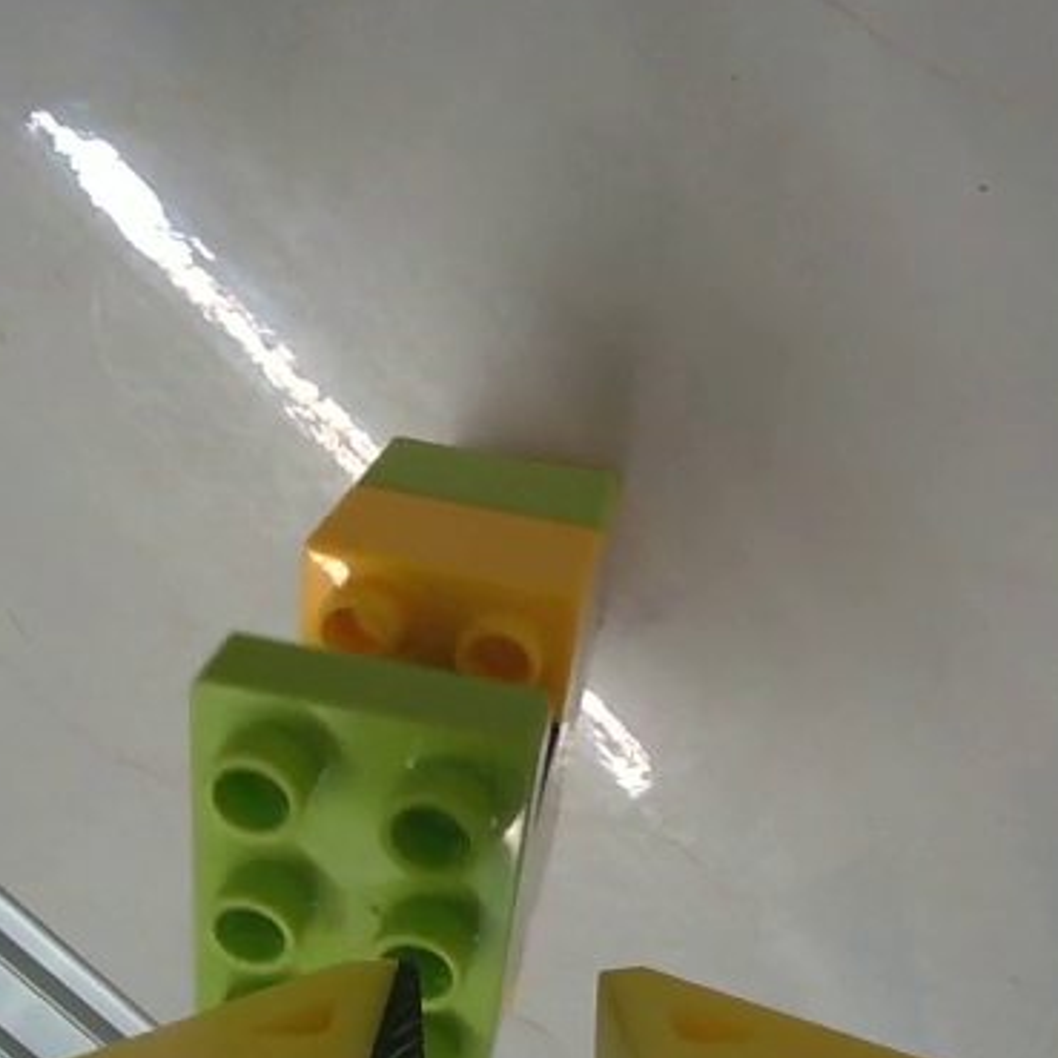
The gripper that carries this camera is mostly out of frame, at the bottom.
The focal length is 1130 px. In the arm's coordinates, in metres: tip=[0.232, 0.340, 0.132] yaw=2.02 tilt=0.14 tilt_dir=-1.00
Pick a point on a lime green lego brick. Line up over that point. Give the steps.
Lime green lego brick: at (517, 485)
Spot straight below the gripper: (533, 890)
Offset right in the image ≈ -0.008 m
Offset up in the image ≈ 0.020 m
Image right, in the arm's axes = (cos(yaw), sin(yaw)) = (cos(2.02), sin(2.02)) = (-0.434, 0.901)
Image up, in the arm's axes = (-sin(yaw), cos(yaw)) = (-0.901, -0.434)
Move = offset right · image right + offset up · image up = -0.008 · (-0.434, 0.901) + 0.020 · (-0.901, -0.434) = (-0.015, -0.016) m
New position = tip + move = (0.232, 0.340) + (-0.015, -0.016) = (0.217, 0.324) m
Length of the move = √((-0.015)² + (-0.016)²) = 0.022 m
Lined up before the move (within 0.02 m)? 0.022 ≥ 0.02, so no
